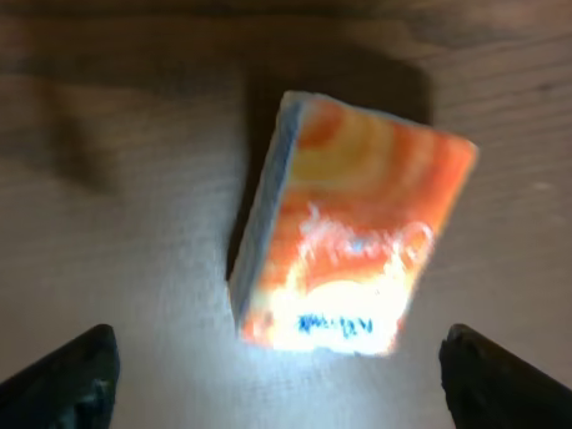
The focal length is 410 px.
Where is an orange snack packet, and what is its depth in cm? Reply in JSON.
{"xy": [366, 172], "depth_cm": 10.0}
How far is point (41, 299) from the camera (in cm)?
13.3
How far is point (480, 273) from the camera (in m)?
0.157
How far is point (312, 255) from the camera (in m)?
0.105
